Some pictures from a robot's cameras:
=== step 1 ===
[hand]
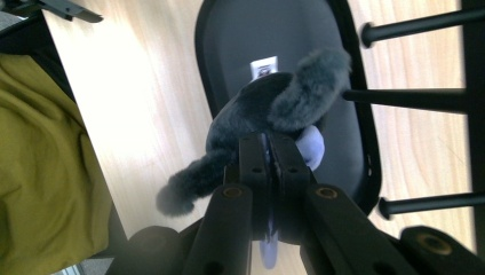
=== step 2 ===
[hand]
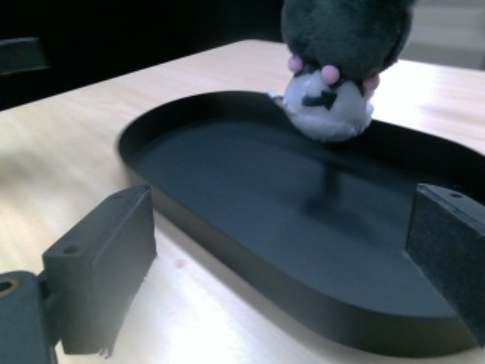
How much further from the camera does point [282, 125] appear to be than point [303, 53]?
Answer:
10.7 centimetres.
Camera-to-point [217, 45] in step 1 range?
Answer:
26.9 centimetres.
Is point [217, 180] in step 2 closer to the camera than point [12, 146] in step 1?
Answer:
Yep.
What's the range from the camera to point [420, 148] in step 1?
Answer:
27.2 centimetres.
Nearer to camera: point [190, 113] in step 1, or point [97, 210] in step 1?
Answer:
Point [190, 113] in step 1.
